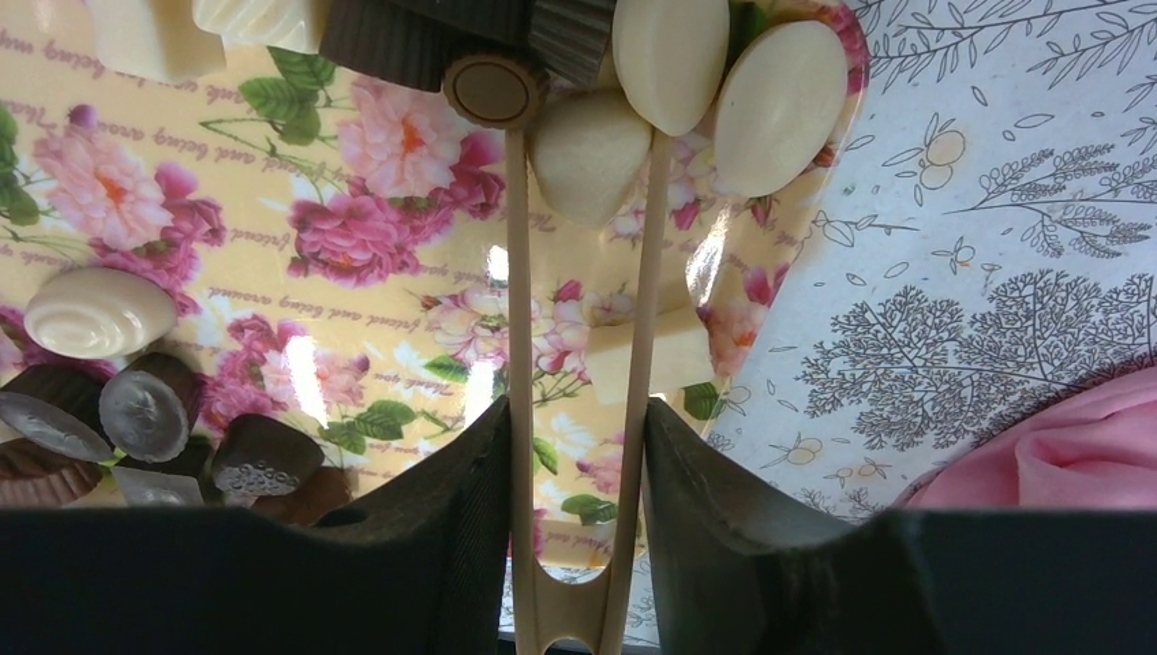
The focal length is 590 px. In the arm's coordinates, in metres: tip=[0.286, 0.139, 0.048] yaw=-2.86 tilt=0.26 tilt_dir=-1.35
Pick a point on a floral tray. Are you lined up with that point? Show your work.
Floral tray: pixel (283, 184)
Spot straight below the gripper: (580, 327)
Gap right in the picture ≈ -0.077 m
Gap up in the picture ≈ 0.046 m
Picture right, in the arm's axes = (cos(yaw), sin(yaw)) = (cos(-2.86), sin(-2.86)) = (-0.961, -0.278)
Picture up, in the arm's axes = (-sin(yaw), cos(yaw)) = (0.278, -0.961)
Move = gap right × picture right + gap up × picture up = -0.077 × (-0.961, -0.278) + 0.046 × (0.278, -0.961) = (0.087, -0.023) m
Goal = tip + move = (0.286, 0.139) + (0.087, -0.023) = (0.373, 0.116) m
Length of the move = √(0.087² + (-0.023)²) = 0.090 m
Lined up (within 0.02 m)? 0.090 ≥ 0.02, so no
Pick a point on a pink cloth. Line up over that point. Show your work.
Pink cloth: pixel (1074, 457)
Spot straight below the gripper: (580, 327)
Gap right in the picture ≈ 0.171 m
Gap up in the picture ≈ -0.054 m
Picture right, in the arm's axes = (cos(yaw), sin(yaw)) = (cos(-2.86), sin(-2.86)) = (-0.961, -0.278)
Picture up, in the arm's axes = (-sin(yaw), cos(yaw)) = (0.278, -0.961)
Move = gap right × picture right + gap up × picture up = 0.171 × (-0.961, -0.278) + (-0.054) × (0.278, -0.961) = (-0.179, 0.004) m
Goal = tip + move = (0.286, 0.139) + (-0.179, 0.004) = (0.107, 0.143) m
Length of the move = √((-0.179)² + 0.004²) = 0.179 m
Lined up before the move (within 0.02 m)? 0.179 ≥ 0.02, so no
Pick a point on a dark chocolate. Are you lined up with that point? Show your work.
Dark chocolate: pixel (49, 399)
Spot straight below the gripper: (580, 327)
Gap right in the picture ≈ -0.159 m
Gap up in the picture ≈ -0.013 m
Picture right, in the arm's axes = (cos(yaw), sin(yaw)) = (cos(-2.86), sin(-2.86)) = (-0.961, -0.278)
Picture up, in the arm's axes = (-sin(yaw), cos(yaw)) = (0.278, -0.961)
Move = gap right × picture right + gap up × picture up = -0.159 × (-0.961, -0.278) + (-0.013) × (0.278, -0.961) = (0.149, 0.057) m
Goal = tip + move = (0.286, 0.139) + (0.149, 0.057) = (0.435, 0.196) m
Length of the move = √(0.149² + 0.057²) = 0.160 m
Lined up (within 0.02 m)? 0.160 ≥ 0.02, so no
